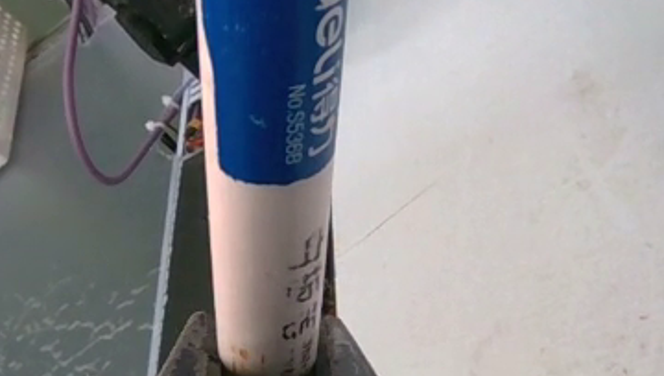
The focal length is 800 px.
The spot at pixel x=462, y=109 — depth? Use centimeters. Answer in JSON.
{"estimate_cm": 49.1}
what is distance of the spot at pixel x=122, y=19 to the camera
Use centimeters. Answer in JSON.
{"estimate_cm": 53.6}
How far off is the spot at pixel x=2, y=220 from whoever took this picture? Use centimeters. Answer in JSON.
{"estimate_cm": 78.5}
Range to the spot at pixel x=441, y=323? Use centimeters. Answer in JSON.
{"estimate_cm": 41.1}
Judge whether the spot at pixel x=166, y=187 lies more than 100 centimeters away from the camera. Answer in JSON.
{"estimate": false}
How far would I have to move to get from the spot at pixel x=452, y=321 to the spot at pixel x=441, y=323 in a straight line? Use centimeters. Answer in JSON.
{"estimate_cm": 0.6}
